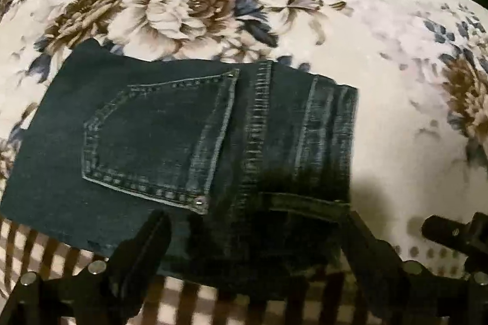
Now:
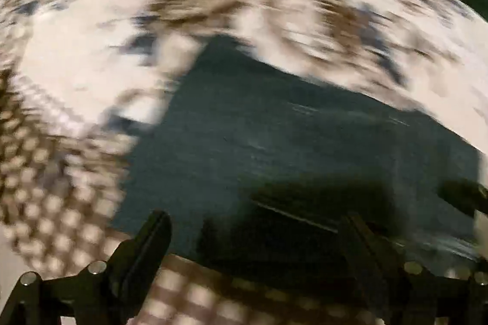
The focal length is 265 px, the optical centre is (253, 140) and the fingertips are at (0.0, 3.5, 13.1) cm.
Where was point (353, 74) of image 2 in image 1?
[217, 46]
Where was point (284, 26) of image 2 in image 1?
[150, 18]
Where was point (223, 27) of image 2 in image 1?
[98, 33]
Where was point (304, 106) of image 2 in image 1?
[141, 85]
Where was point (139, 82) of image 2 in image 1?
[35, 96]
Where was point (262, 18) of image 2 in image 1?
[137, 16]
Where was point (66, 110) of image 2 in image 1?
out of view
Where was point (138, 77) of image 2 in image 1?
[35, 93]
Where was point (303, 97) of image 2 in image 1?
[142, 77]
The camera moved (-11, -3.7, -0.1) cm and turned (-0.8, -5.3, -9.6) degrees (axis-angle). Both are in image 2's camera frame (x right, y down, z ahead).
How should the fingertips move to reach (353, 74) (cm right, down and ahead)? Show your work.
In image 1: (217, 46)
Lens distortion: too large to triangulate
Depth ≈ 27.5 cm
Right of the camera ≈ 11.3 cm
Down from the camera ≈ -7.4 cm
Offset = (right, down, depth) − fingertips = (11.3, -7.4, 27.5) − (0.0, 3.5, 13.1) = (11.3, -10.9, 14.4) cm
Is that point where the fingertips would close? no
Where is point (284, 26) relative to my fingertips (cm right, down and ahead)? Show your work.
In image 1: (150, 18)
Lens distortion: too large to triangulate
Depth ≈ 30.0 cm
Right of the camera ≈ 3.8 cm
Down from the camera ≈ -13.9 cm
Offset = (right, down, depth) − fingertips = (3.8, -13.9, 30.0) − (0.0, 3.5, 13.1) = (3.8, -17.4, 16.9) cm
Is that point where the fingertips would close? no
